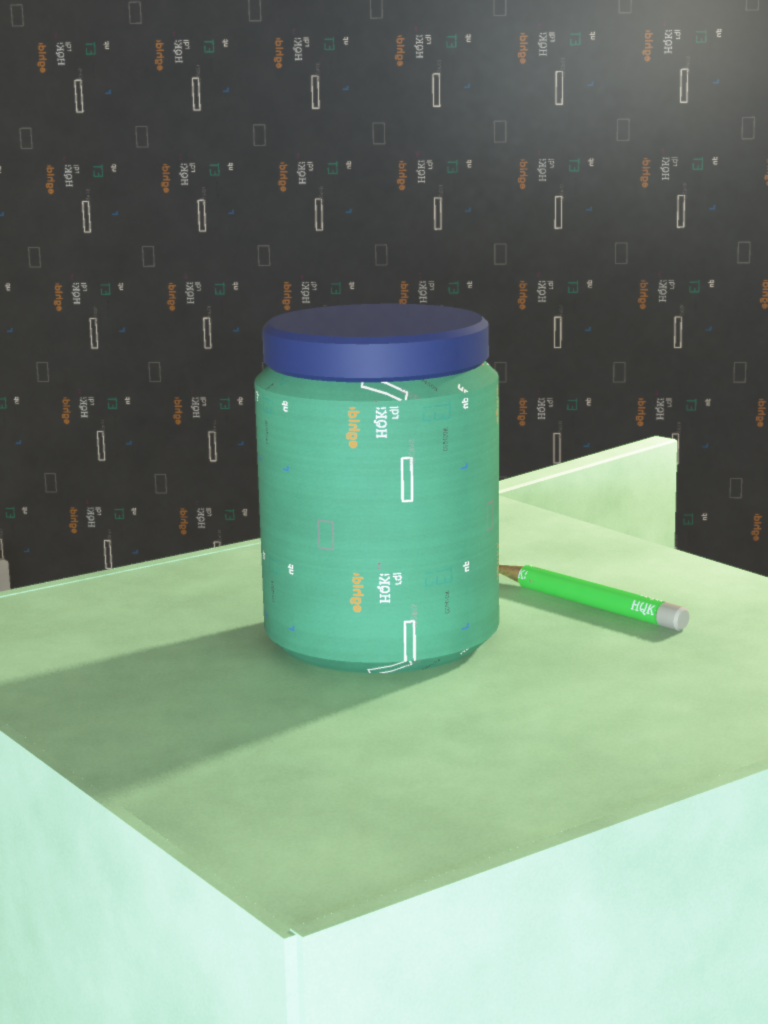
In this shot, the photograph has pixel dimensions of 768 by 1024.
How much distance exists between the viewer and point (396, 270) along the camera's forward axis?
299.2 centimetres

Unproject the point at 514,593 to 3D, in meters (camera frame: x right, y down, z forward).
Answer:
(0.050, 0.032, 0.674)

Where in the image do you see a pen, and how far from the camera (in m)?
(599,596), 0.649 m

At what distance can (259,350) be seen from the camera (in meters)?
3.055

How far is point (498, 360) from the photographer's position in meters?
3.014

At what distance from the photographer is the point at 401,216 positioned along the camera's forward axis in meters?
2.967

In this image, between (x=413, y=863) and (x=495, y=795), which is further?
(x=495, y=795)

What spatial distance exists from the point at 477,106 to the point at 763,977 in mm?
2516

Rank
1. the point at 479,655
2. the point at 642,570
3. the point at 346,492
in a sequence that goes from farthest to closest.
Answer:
1. the point at 642,570
2. the point at 479,655
3. the point at 346,492

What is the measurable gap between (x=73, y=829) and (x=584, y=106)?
8.298 ft

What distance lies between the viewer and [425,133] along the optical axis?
2926mm

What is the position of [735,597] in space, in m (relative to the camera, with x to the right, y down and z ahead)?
(0.134, 0.033, 0.664)

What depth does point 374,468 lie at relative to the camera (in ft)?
1.862

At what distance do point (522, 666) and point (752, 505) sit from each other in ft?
8.229

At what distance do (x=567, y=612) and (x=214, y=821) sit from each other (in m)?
0.210

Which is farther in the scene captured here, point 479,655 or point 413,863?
point 479,655

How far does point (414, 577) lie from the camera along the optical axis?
57.9cm

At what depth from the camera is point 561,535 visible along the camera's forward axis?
75.1 cm
